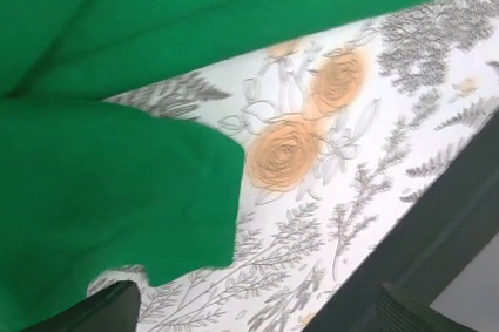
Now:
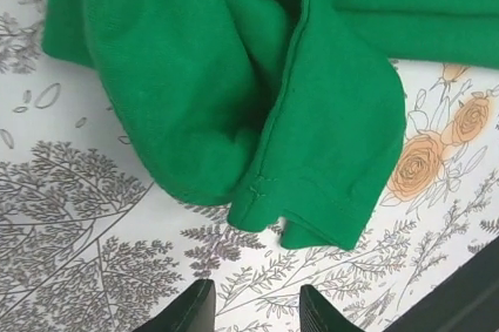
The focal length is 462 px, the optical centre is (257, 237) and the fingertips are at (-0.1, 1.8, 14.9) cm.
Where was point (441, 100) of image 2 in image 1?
[281, 79]
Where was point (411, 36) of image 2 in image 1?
[179, 47]
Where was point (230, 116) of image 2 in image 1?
out of view
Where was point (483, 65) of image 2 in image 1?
[310, 32]
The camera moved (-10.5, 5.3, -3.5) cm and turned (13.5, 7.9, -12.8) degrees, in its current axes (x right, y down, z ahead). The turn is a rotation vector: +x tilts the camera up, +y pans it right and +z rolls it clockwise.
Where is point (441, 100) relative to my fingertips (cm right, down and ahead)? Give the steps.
In image 1: (281, 79)
Lens distortion: small
Corrected for the turn = (281, 79) rotated by (-13.5, -7.9, 12.8) degrees = (239, 195)
Disparity in x = 239 - 441 = -202 px
Pixels from centre = 239 - 257 = -18 px
Depth = (focal length · move right - pixels from centre · move ahead) / disparity = (462 · (-10.5) - (-18) · (-3.5)) / (-202) = (-4851 - 63) / (-202) = -4914 / (-202) = 24.3 cm
Right of the camera ≈ 9.8 cm
Down from the camera ≈ -7.3 cm
From the fingertips = (right, down, depth) - fingertips = (9.8, -7.3, 24.3) - (-0.1, 1.8, 14.9) = (9.9, -9.1, 9.4) cm
Between the fingers? no
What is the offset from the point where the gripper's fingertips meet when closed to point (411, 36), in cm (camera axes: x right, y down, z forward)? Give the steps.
In image 1: (179, 47)
Lens distortion: small
Corrected for the turn = (179, 47) rotated by (-13.5, -7.9, 12.8) degrees = (151, 142)
Disparity in x = 151 - 411 = -260 px
Pixels from centre = 151 - 257 = -106 px
Depth = (focal length · move right - pixels from centre · move ahead) / disparity = (462 · (-10.5) - (-106) · (-3.5)) / (-260) = (-4851 - 371) / (-260) = -5222 / (-260) = 20.1 cm
Right of the camera = (x - centre x) · depth / focal length = (411 - 257) · 20.1 / 462 = 6.7 cm
Down from the camera = (y - centre y) · depth / focal length = (36 - 237) · 20.1 / 462 = -8.7 cm
From the fingertips = (right, down, depth) - fingertips = (6.7, -8.7, 20.1) - (-0.1, 1.8, 14.9) = (6.8, -10.5, 5.2) cm
Between the fingers? no
